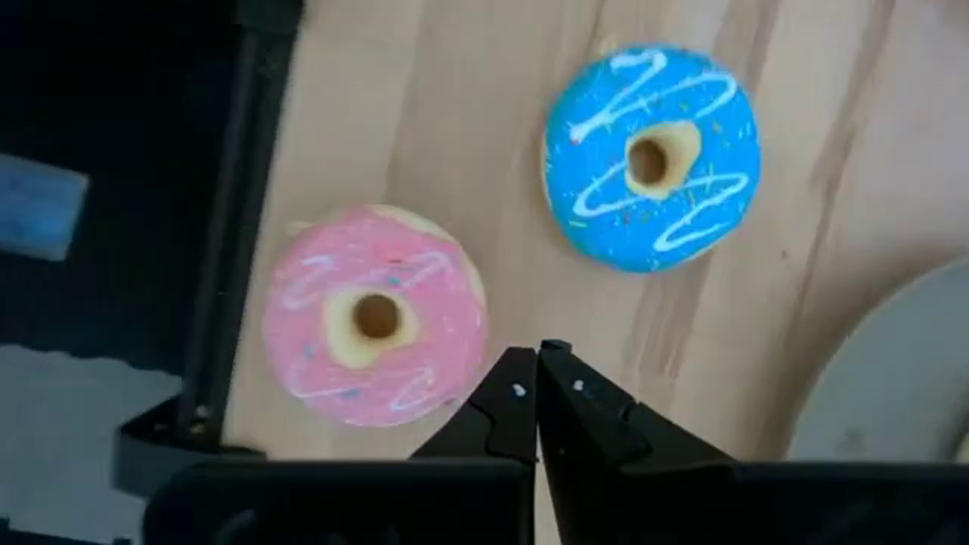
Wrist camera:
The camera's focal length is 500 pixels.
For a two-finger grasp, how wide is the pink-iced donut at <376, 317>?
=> 7.7 cm.
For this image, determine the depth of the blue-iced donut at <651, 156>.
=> 18.4 cm.
